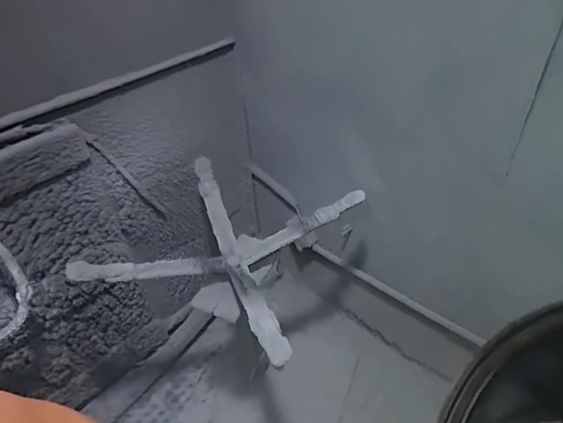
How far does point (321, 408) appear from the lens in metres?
1.47

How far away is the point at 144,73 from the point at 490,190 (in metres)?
1.03

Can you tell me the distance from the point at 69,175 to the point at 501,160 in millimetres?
1142

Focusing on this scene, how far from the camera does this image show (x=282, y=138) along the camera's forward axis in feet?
4.82

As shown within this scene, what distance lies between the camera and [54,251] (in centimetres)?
107.7

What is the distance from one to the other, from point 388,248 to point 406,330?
1.065 feet

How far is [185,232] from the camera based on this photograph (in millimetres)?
1504

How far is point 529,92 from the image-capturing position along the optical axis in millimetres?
983

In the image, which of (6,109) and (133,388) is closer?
(6,109)

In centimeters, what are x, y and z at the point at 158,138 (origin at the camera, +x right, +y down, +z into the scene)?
(-38.9, -23.1, 126.7)

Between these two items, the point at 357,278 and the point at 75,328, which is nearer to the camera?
the point at 75,328

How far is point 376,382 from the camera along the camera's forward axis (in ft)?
4.86

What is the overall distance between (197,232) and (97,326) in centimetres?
46.5

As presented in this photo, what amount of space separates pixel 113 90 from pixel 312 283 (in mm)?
1079

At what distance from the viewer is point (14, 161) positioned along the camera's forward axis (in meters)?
0.90

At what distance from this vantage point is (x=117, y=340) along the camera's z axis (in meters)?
1.44

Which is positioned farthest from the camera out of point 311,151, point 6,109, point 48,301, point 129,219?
point 311,151

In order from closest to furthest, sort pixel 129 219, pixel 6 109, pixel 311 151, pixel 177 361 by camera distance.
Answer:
pixel 6 109 → pixel 129 219 → pixel 311 151 → pixel 177 361

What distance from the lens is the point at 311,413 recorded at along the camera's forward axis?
146.1 centimetres

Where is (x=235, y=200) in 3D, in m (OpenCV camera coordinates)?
(-0.192, -0.044, 1.686)

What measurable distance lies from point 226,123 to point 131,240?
520mm

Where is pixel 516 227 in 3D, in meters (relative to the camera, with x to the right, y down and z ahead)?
(0.658, 0.046, 1.120)

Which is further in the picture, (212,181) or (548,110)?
(212,181)
